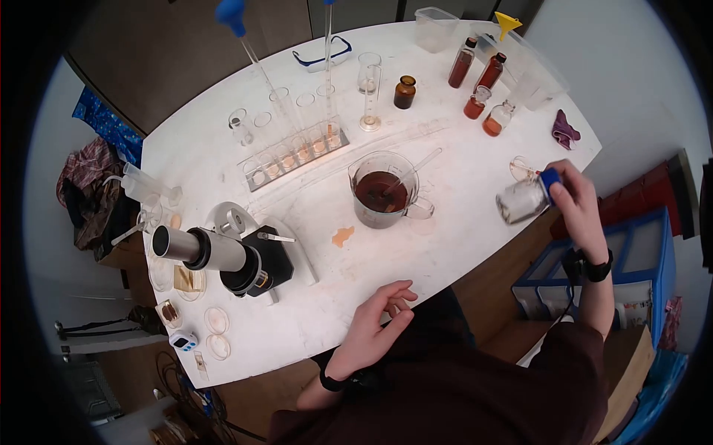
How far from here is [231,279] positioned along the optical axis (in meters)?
0.224

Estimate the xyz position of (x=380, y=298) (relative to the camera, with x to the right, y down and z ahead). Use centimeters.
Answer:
(1.3, 11.6, 30.8)

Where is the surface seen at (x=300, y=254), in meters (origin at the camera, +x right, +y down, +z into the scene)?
(-0.124, 0.067, 0.380)

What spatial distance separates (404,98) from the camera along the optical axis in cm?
46.8

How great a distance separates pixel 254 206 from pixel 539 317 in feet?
4.902

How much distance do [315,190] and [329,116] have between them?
142mm

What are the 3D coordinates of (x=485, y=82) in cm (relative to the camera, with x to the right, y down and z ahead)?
(28.4, -33.4, 44.2)

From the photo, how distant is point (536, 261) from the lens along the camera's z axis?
45.33 inches

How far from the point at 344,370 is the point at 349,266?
0.599 feet

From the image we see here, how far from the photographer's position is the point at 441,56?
570 mm

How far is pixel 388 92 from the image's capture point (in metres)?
0.501

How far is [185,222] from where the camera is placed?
40.0cm

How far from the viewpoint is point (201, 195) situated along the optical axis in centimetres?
41.8

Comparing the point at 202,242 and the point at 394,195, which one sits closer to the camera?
the point at 202,242

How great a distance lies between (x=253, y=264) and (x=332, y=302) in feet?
0.619

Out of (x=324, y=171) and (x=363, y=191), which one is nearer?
(x=363, y=191)

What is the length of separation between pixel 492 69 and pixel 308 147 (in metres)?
0.477

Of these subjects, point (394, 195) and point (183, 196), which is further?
point (183, 196)

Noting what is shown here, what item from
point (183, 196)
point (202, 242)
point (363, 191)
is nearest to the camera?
point (202, 242)

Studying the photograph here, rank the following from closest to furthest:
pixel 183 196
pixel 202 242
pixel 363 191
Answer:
pixel 202 242 → pixel 363 191 → pixel 183 196

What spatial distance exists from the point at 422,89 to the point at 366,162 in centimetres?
33.6

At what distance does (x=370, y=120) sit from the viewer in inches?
18.20

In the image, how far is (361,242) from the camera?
41.1cm
